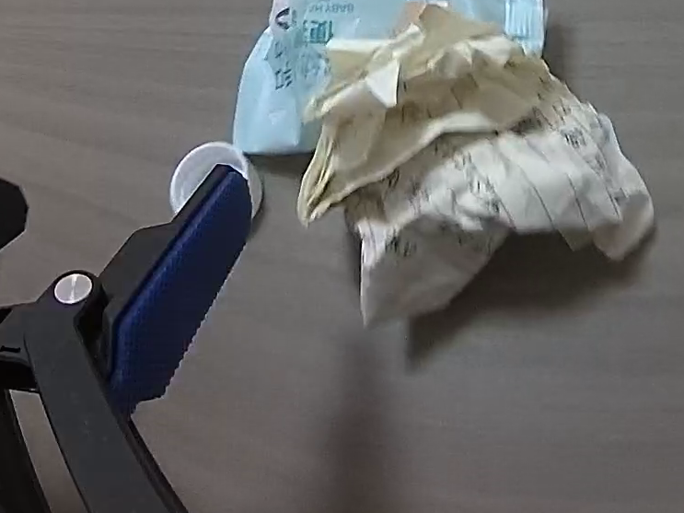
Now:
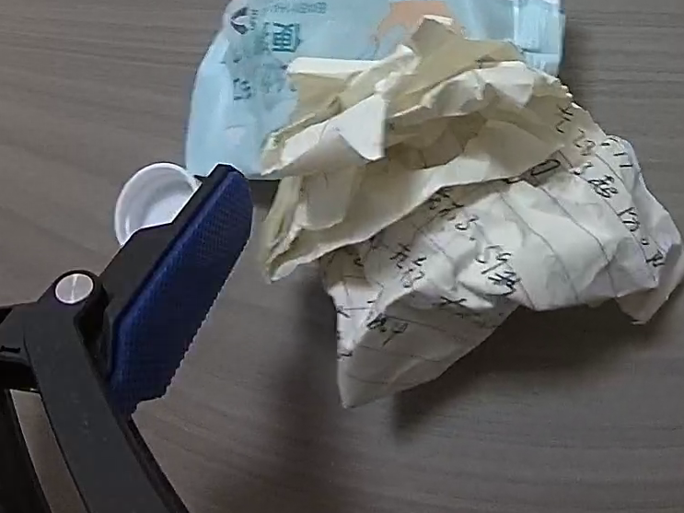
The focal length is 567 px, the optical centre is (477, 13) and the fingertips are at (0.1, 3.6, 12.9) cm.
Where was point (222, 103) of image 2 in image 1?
[265, 92]
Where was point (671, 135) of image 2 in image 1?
[647, 110]
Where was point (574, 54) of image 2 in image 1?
[564, 45]
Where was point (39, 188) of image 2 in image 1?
[95, 174]
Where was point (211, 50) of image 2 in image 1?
[256, 46]
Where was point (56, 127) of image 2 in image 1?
[111, 121]
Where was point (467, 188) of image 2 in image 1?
[464, 135]
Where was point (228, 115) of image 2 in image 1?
[271, 101]
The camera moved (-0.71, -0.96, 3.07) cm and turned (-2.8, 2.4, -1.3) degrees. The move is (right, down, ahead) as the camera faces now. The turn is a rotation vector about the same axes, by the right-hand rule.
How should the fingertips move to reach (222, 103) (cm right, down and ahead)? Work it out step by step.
Same point in image 1: (265, 92)
Lens distortion: too large to triangulate
Depth ≈ 14.8 cm
Right of the camera ≈ -7.3 cm
Down from the camera ≈ 2.5 cm
From the fingertips = (right, down, depth) − fingertips = (-7.3, 2.5, 14.8) − (0.1, 3.6, 12.9) = (-7.4, -1.1, 1.9) cm
If I closed now, would that point be between the fingertips? no
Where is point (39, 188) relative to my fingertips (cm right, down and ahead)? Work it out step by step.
Same point in image 1: (95, 174)
Lens distortion: too large to triangulate
Depth ≈ 14.6 cm
Right of the camera ≈ -15.2 cm
Down from the camera ≈ 6.1 cm
From the fingertips = (right, down, depth) − fingertips = (-15.2, 6.1, 14.6) − (0.1, 3.6, 12.9) = (-15.3, 2.5, 1.7) cm
If I closed now, would that point be between the fingertips? no
